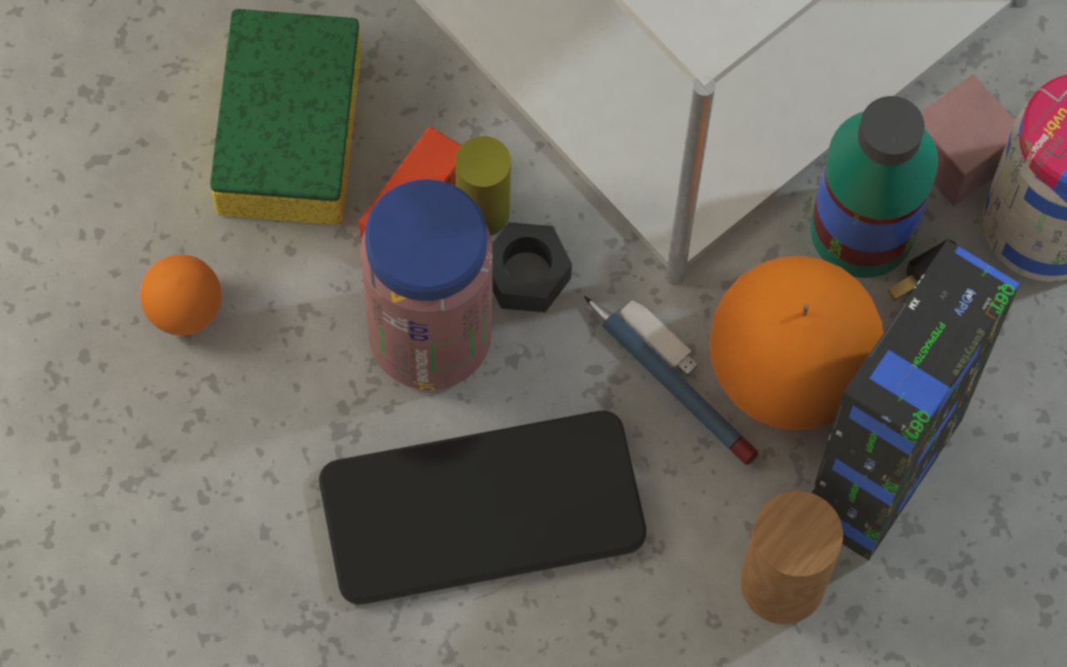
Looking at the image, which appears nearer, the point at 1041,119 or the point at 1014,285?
the point at 1014,285

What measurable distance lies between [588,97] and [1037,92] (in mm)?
240

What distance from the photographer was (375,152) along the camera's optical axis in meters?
1.618

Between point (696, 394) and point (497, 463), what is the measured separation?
4.09 inches

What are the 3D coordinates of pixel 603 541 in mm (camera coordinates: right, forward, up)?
(34, 1538, -100)

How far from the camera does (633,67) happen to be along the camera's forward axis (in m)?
1.630

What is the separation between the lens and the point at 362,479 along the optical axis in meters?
1.547

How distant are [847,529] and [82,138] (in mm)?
435

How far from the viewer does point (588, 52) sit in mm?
1632

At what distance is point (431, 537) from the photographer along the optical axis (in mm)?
1537

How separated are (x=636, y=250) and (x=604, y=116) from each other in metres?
0.073

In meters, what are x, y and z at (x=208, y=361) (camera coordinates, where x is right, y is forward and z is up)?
(-0.160, 1.577, -0.014)

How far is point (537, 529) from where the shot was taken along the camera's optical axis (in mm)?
1540

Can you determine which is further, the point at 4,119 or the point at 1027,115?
the point at 4,119

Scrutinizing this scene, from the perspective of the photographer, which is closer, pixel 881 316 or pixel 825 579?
pixel 825 579

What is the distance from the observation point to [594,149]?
1613 mm

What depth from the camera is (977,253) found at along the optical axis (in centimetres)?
160.4
